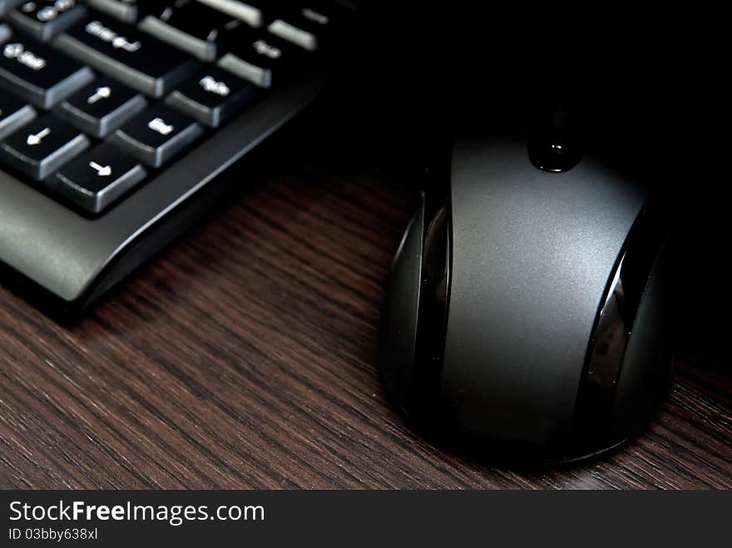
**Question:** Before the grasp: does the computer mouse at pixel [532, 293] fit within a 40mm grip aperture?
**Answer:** no

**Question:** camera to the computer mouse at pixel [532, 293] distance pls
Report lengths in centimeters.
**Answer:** 26.4cm

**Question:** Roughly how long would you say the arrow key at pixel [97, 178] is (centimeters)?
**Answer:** 2.1cm

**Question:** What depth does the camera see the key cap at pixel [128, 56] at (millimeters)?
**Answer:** 332mm

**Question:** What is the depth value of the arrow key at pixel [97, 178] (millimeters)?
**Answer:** 303mm

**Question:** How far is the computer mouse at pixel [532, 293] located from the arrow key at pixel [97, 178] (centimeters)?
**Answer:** 10.5cm

